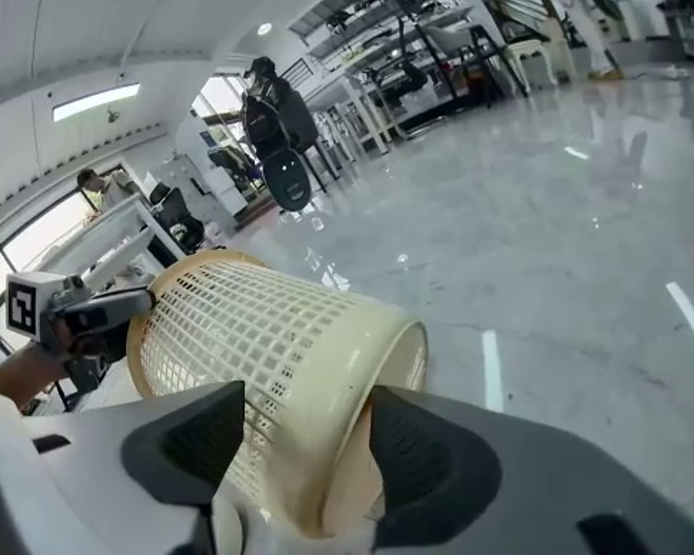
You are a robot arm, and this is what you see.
Is it the surface at <431, 365> or the surface at <352, 199> that's farther from the camera?
=> the surface at <352, 199>
Does the gap between the lens and the surface at <272, 231> exceed 40 in?
=> yes
what depth is the surface at <382, 163> at
Report lengths in inches.
=> 56.9 in
distance from camera to the surface at <302, 153>? Report lengths in inches.
=> 58.1 in
Is the surface at <480, 138> at less than 80 in from the camera?
=> yes
Estimate depth: the surface at <501, 255>. Report lengths in inches.
=> 13.8 in
